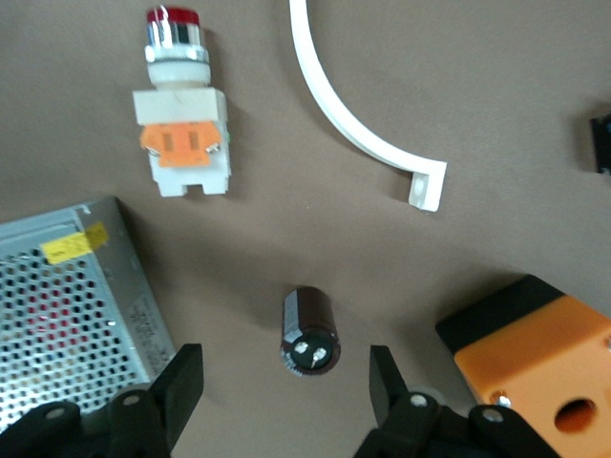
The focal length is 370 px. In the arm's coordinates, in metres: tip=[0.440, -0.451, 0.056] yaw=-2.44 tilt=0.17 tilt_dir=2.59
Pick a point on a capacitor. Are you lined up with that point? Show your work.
Capacitor: pixel (310, 348)
Going straight down, the gripper lands at: (285, 357)
Offset right in the image ≈ 0.012 m
Offset up in the image ≈ 0.005 m
Image right, in the arm's axes = (cos(yaw), sin(yaw)) = (cos(-2.44), sin(-2.44)) = (-0.764, -0.645)
Image up, in the arm's axes = (-sin(yaw), cos(yaw)) = (0.645, -0.764)
Move = offset right * image right + offset up * image up = 0.012 * (-0.764, -0.645) + 0.005 * (0.645, -0.764) = (-0.006, -0.012) m
Goal = tip + move = (0.440, -0.451) + (-0.006, -0.012) = (0.434, -0.463) m
Distance to move = sqrt((-0.006)^2 + (-0.012)^2) = 0.013 m
Lined up (within 0.02 m)? 0.013 < 0.02, so yes
